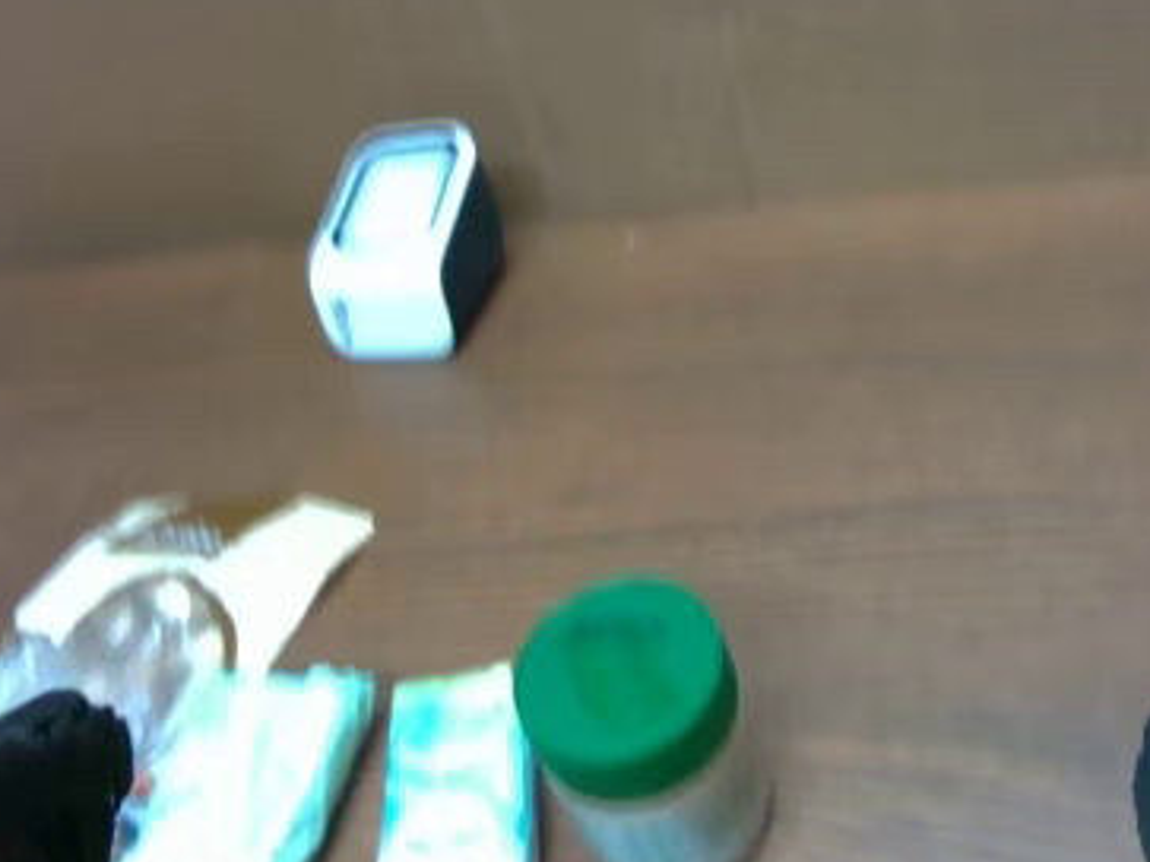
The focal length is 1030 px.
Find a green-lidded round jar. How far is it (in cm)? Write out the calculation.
Position in the image: (628, 667)
Opposite edges: (548, 782), (739, 697)
Apparent size = √((739 − 548)² + (782 − 697)²) = 209 px
True size ≈ 6.1 cm
Distance from the camera = focal length × true size / apparent size = 1030 × 6.1 / 209 = 30.1 cm
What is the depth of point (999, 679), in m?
0.36
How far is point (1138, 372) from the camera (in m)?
0.46
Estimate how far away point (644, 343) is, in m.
0.57
